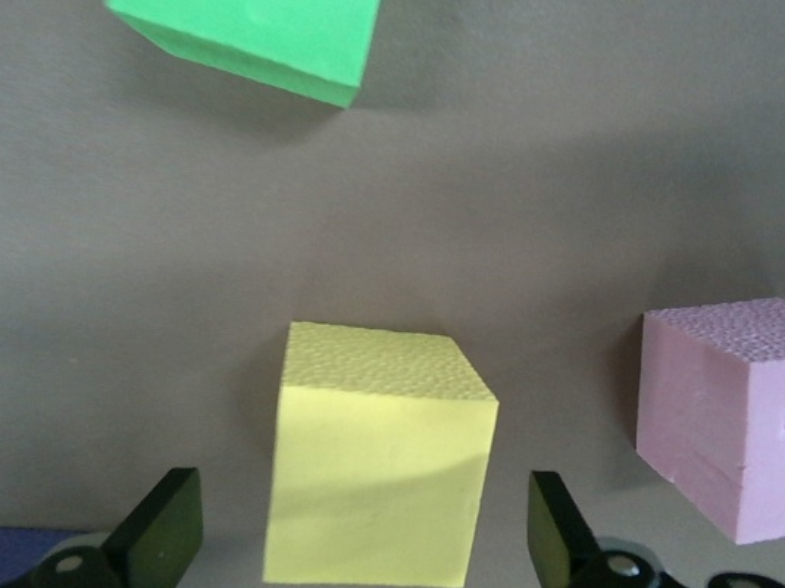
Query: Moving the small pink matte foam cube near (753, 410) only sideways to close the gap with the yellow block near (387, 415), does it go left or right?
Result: left
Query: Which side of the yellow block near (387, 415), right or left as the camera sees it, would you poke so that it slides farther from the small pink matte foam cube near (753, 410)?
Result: right
